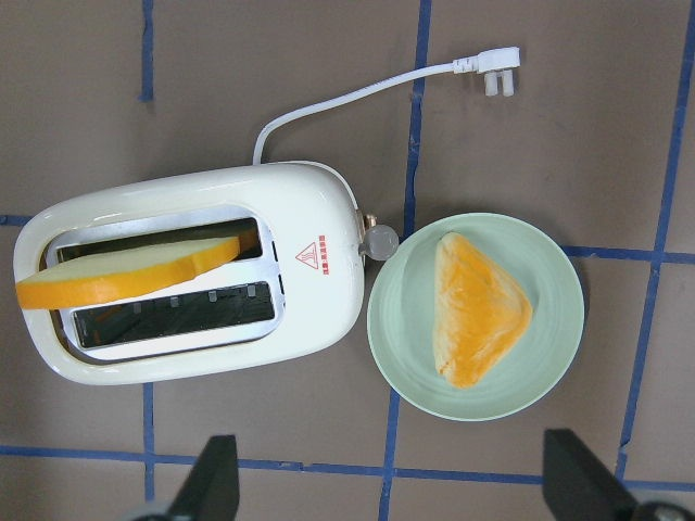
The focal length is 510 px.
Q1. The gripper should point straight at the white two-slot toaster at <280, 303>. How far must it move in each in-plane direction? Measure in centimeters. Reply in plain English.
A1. Go 5.7 centimetres left and 1.1 centimetres up.

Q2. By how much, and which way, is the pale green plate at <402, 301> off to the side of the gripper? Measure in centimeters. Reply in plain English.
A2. Best guess: 3.7 centimetres right.

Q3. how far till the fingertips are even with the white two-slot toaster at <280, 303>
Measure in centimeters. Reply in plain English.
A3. The white two-slot toaster at <280, 303> is 16.9 centimetres ahead.

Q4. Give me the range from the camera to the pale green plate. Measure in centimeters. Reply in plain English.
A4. Around 48.2 centimetres.

